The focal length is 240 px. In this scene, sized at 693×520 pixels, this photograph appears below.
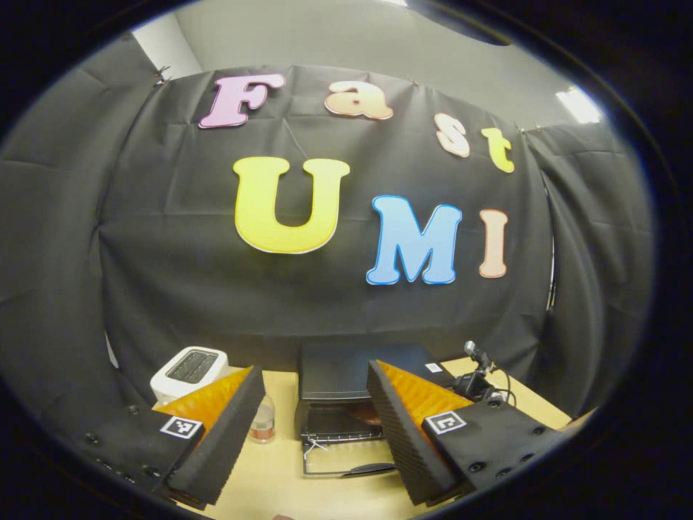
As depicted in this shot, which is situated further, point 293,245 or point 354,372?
point 293,245

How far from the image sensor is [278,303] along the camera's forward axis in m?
0.67

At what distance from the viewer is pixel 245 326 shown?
646 millimetres

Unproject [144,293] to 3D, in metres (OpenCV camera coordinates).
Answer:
(-0.681, 0.130, 0.555)

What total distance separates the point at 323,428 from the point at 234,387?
457mm

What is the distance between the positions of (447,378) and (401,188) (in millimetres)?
649

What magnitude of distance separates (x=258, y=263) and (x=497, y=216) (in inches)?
38.62

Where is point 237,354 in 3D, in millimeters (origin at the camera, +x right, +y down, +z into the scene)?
(-355, 362, 651)

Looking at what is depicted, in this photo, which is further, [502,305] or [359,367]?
[502,305]

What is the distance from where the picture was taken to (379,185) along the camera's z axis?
71.8cm

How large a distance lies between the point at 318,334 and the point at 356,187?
547 mm

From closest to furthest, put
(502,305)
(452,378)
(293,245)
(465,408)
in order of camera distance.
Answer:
1. (465,408)
2. (452,378)
3. (293,245)
4. (502,305)

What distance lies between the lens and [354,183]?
0.70 m

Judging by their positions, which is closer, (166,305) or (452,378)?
(452,378)

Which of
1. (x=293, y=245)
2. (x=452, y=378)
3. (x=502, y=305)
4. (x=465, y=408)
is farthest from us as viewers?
(x=502, y=305)

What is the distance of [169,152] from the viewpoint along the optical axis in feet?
1.77

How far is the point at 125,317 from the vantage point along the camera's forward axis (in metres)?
0.54

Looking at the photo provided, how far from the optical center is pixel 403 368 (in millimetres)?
476

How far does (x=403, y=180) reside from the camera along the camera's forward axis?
734 millimetres

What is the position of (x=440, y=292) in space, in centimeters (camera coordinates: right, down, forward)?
(35.3, 13.1, 80.1)

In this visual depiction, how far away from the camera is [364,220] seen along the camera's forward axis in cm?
71.6

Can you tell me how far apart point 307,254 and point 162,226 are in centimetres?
49.4

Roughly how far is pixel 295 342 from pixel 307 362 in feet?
0.73
